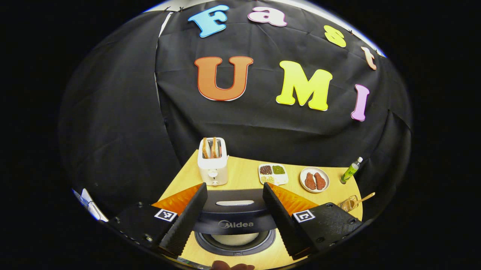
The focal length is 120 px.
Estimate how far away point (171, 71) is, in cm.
53.8
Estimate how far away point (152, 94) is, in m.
0.552
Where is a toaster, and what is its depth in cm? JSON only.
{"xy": [213, 161], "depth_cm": 41.8}
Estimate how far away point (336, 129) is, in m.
0.586
